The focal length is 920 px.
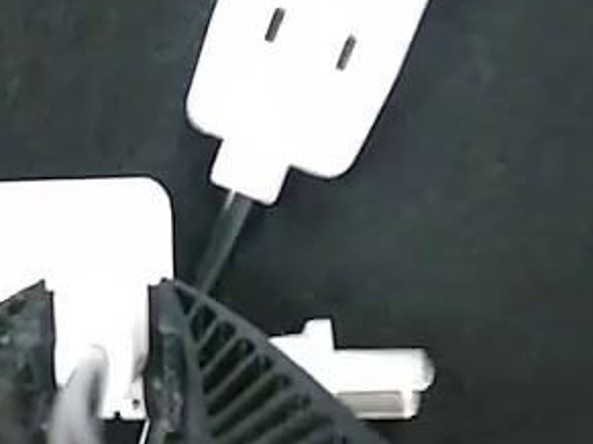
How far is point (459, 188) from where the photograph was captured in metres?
0.166

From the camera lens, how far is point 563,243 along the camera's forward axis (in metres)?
0.170

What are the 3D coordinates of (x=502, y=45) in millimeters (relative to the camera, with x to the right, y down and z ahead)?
(35, -31, 166)

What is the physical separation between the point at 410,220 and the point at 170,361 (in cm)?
6.1

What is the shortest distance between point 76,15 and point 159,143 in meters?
0.026

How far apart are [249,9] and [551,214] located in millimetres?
66

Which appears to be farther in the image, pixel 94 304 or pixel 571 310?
pixel 571 310

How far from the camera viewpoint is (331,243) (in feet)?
0.532

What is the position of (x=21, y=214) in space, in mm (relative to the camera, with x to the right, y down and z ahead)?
(-40, -1, 130)

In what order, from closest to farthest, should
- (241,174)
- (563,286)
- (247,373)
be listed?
(247,373) → (241,174) → (563,286)

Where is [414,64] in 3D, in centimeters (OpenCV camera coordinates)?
(2.0, -2.7, 16.4)

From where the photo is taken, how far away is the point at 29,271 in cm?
13.0

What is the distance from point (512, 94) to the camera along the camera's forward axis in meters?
0.167

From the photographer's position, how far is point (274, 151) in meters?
0.144

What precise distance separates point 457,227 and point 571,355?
3.0 cm

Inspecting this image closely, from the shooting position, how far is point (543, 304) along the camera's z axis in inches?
6.66

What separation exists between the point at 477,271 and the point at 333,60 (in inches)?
1.94

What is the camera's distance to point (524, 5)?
16.7 centimetres

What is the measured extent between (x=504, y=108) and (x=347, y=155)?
1.49 inches

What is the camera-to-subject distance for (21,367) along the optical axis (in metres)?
0.109

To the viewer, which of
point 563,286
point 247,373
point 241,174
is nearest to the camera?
point 247,373

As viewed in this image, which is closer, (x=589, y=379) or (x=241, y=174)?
(x=241, y=174)
